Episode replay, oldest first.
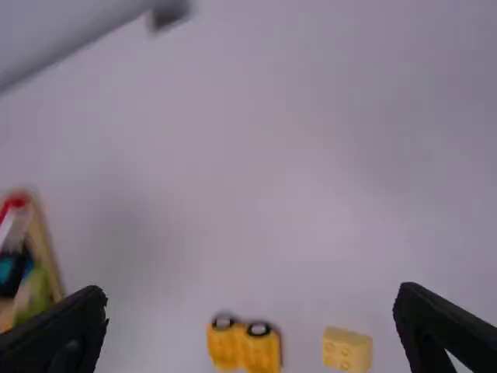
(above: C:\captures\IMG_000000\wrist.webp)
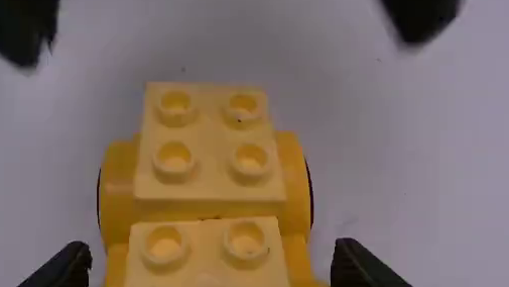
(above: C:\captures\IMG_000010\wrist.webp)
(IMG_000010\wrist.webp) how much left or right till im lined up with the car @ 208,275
Roughly 0.2 centimetres left for the car @ 208,275.
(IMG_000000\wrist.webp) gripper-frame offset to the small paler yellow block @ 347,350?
Move the gripper 9.9 centimetres right, 21.0 centimetres down and 13.7 centimetres forward.
